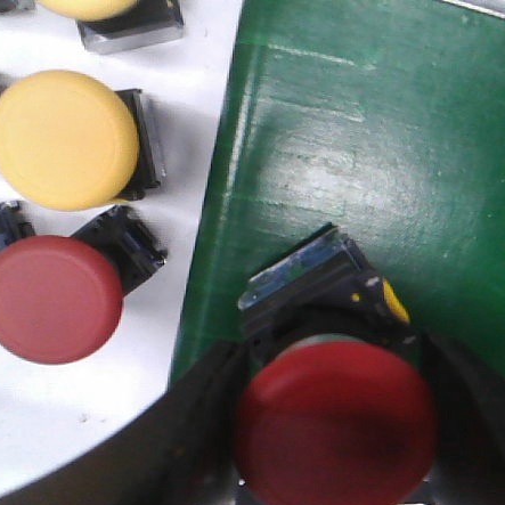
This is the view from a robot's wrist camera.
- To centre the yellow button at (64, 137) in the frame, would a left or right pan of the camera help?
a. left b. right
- a
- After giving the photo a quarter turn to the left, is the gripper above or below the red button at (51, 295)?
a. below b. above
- b
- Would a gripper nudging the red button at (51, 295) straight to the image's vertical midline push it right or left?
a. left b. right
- b
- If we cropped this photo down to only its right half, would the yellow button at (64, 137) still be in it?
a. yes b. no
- b
